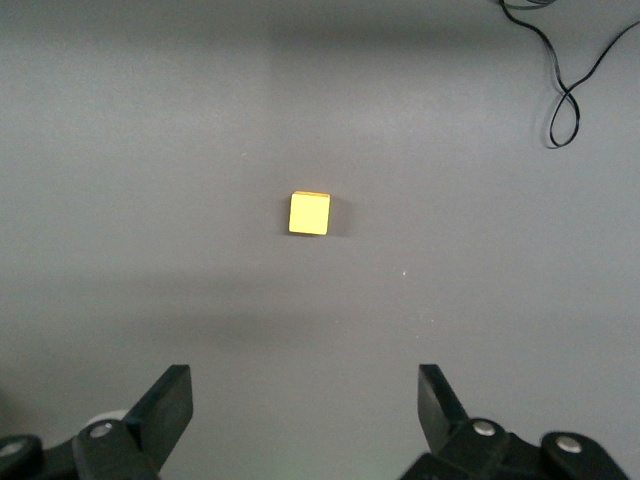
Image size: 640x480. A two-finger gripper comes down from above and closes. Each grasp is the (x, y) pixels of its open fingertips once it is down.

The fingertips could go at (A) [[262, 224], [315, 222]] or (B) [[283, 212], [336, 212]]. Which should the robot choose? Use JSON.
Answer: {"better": "B", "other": "finger_hits_object"}

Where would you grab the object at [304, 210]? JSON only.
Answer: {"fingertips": [[285, 209], [334, 214]]}

